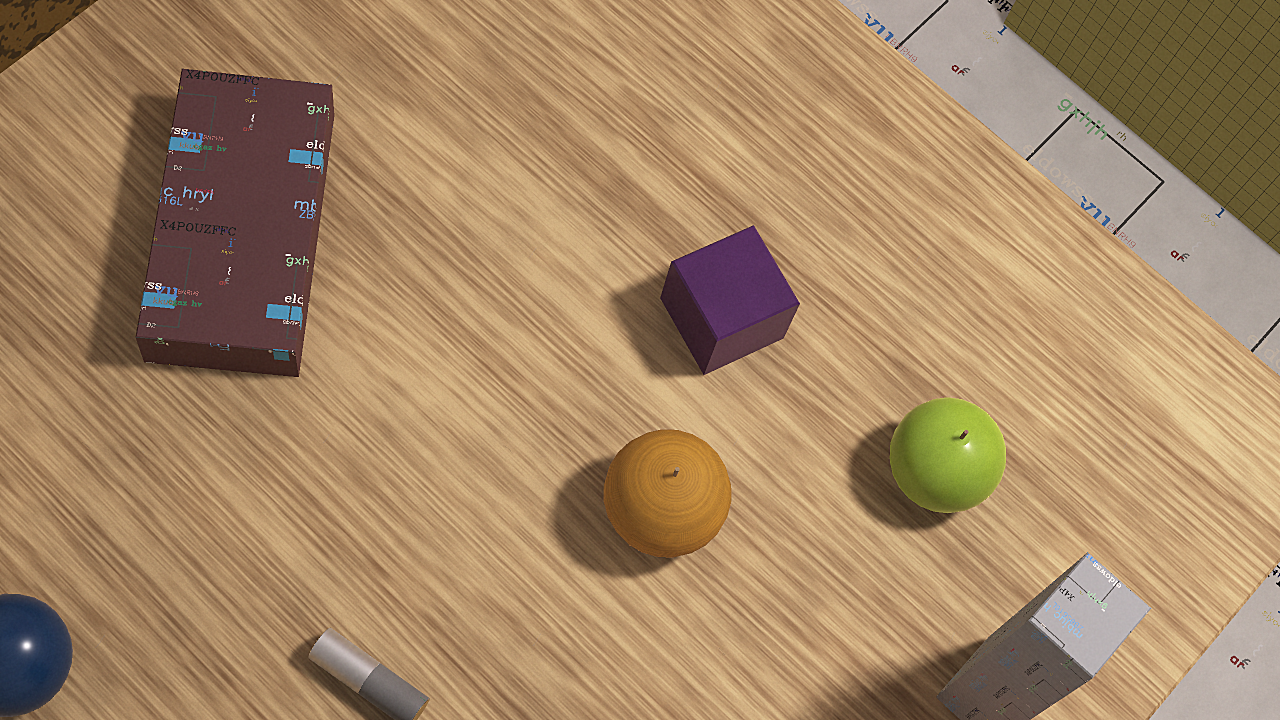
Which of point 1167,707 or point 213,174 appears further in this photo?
point 1167,707

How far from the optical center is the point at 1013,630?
39.32 inches

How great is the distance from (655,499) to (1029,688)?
0.754 ft

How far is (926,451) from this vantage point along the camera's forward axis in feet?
3.690

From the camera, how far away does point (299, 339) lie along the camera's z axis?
114.0cm

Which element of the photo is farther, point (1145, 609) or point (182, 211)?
point (182, 211)

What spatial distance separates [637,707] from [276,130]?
0.411 m

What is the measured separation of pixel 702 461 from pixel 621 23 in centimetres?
33.7

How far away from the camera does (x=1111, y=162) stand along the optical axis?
2.324 m

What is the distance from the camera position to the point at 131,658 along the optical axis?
1.086 meters

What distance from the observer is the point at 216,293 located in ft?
3.707

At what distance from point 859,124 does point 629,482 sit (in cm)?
32.3

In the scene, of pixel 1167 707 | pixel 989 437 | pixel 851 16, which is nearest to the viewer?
pixel 989 437

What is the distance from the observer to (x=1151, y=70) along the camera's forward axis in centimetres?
223.7

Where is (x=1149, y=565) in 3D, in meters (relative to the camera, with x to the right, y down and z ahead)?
(0.312, 0.126, 1.176)

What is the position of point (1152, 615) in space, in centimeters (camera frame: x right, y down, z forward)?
(31.0, 15.5, 116.4)

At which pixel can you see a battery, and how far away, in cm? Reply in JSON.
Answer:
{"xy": [367, 677], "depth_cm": 107.7}

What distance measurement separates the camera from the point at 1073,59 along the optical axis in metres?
2.326
